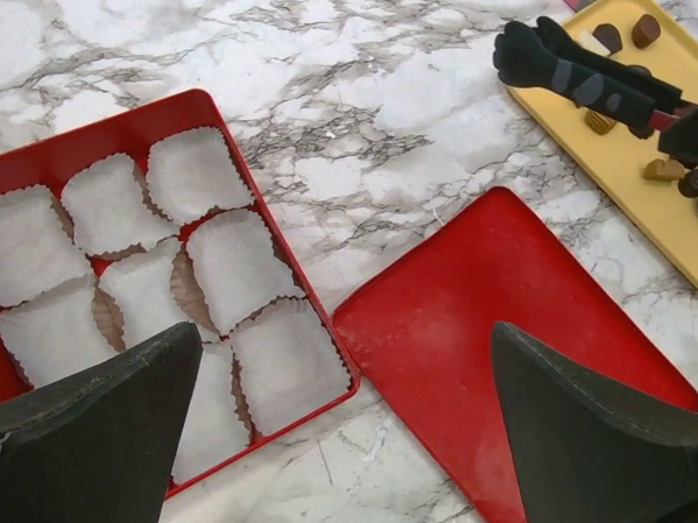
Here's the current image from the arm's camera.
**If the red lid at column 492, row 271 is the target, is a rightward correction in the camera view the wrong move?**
no

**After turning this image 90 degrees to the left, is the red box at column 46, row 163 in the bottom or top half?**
bottom

